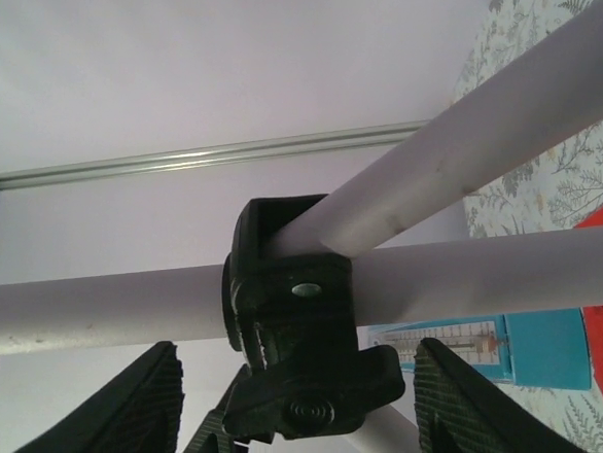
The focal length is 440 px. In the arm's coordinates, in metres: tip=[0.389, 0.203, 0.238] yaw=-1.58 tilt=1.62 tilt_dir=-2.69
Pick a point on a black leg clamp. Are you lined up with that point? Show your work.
Black leg clamp: at (308, 395)
Spot straight below the gripper: (314, 366)
Gap right in the picture: about -0.003 m
Gap up in the picture: about 0.007 m (measured in the arm's xy plane; from this camera angle, the point appears below the landing spot)
Picture right, in the arm's axes = (cos(yaw), sin(yaw)) = (cos(-1.58), sin(-1.58)) = (-0.009, -1.000)
Picture up, in the arm's axes = (-sin(yaw), cos(yaw)) = (1.000, -0.009)
Move = gap right * picture right + gap up * picture up = -0.003 * (-0.009, -1.000) + 0.007 * (1.000, -0.009) = (0.007, 0.003) m
Goal = tip + move = (0.389, 0.203) + (0.007, 0.003) = (0.396, 0.206) m
Distance to move = sqrt(0.007^2 + 0.003^2) = 0.008 m
Lined up (within 0.02 m)? 0.008 < 0.02, so yes
